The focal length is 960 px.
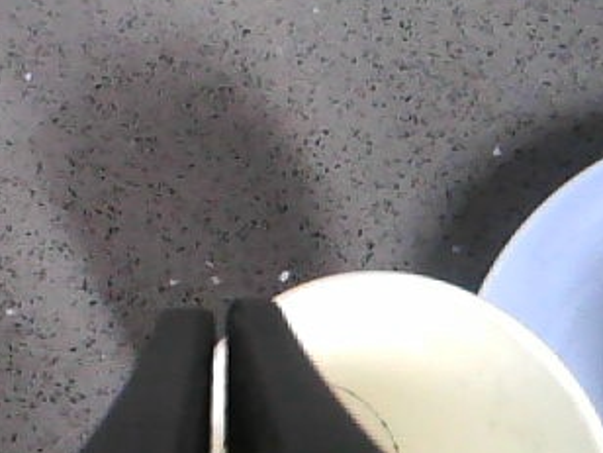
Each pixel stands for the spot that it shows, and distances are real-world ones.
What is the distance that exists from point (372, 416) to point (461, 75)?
0.488ft

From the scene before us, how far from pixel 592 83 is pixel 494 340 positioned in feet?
0.582

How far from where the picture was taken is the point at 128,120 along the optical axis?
0.338m

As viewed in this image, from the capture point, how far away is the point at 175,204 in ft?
1.092

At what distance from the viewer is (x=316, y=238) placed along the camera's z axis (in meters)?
0.336

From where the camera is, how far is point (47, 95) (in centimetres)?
33.6

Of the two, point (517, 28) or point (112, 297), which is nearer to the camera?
point (112, 297)

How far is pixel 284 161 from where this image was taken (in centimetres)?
34.1

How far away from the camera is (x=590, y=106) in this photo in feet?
1.189

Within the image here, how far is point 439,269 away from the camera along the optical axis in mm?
339

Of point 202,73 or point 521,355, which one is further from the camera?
point 202,73

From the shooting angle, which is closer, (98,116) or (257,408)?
(257,408)

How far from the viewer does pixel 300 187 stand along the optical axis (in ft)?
1.114

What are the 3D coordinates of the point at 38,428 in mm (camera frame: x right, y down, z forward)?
(-84, 64, 313)

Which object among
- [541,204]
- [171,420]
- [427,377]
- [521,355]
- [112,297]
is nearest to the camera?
[171,420]

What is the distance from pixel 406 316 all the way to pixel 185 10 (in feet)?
0.569

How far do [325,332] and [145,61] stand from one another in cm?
15.5

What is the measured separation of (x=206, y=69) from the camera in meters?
0.345

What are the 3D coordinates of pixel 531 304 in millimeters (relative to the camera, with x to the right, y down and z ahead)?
(71, 24, 316)

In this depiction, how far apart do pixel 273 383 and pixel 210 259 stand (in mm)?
234

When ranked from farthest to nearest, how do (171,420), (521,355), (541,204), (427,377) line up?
1. (541,204)
2. (427,377)
3. (521,355)
4. (171,420)

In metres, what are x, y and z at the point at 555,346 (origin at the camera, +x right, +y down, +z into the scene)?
(0.079, 0.037, 0.320)

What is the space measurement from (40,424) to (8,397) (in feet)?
0.044
